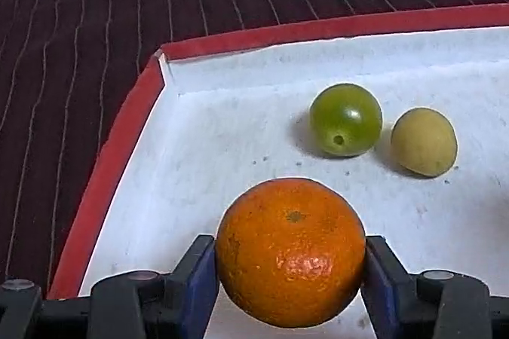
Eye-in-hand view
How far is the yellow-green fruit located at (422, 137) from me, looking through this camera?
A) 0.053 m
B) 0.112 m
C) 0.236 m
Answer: C)
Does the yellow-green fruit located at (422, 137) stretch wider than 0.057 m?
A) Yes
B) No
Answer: B)
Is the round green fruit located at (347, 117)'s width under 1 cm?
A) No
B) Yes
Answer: A)
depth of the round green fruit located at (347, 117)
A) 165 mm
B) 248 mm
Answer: B)
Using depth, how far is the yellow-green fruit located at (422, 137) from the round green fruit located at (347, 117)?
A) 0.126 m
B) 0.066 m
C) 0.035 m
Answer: C)
